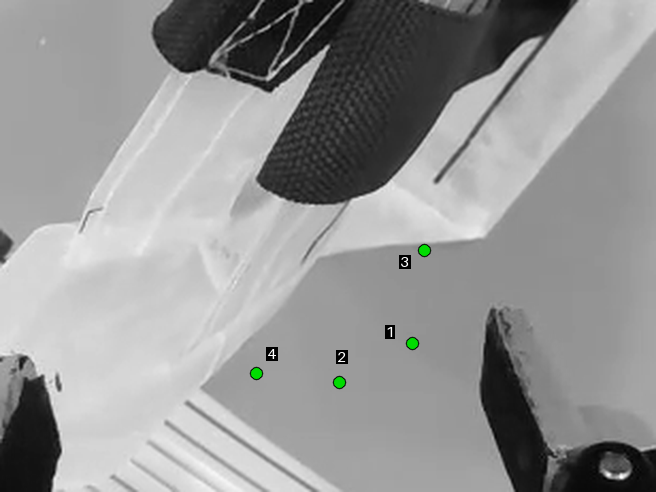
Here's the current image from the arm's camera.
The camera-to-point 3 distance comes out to 41.0 cm.
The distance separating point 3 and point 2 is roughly 9.6 cm.
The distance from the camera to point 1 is 42.7 cm.
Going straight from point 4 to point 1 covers 9.7 cm.
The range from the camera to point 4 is 45.7 cm.
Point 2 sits 44.6 cm from the camera.
